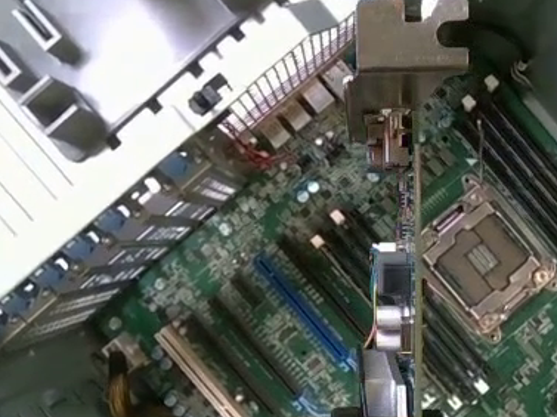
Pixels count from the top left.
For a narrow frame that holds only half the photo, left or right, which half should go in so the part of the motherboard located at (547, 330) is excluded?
left
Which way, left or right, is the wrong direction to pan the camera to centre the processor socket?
left
